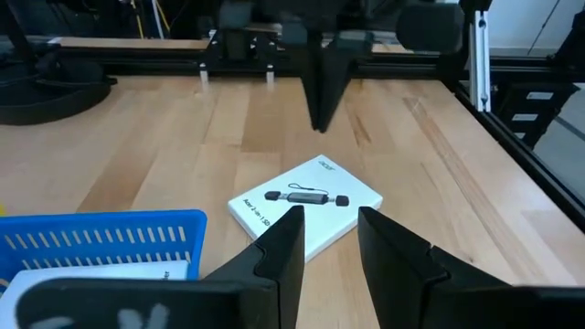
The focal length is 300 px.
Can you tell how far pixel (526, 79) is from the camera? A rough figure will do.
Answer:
Roughly 0.52 metres from the viewpoint.
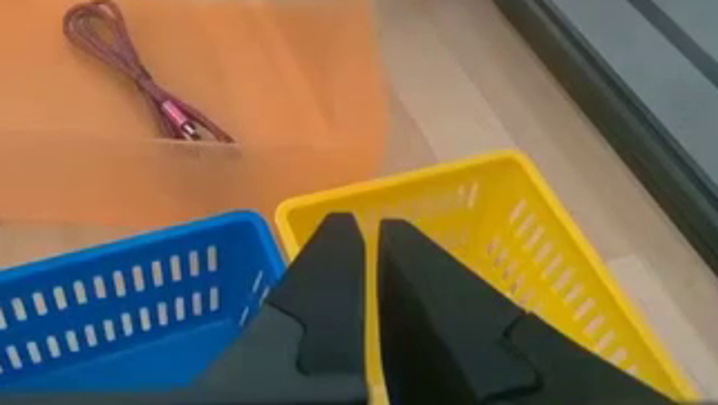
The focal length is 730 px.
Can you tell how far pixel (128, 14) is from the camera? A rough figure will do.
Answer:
Roughly 0.41 metres from the viewpoint.
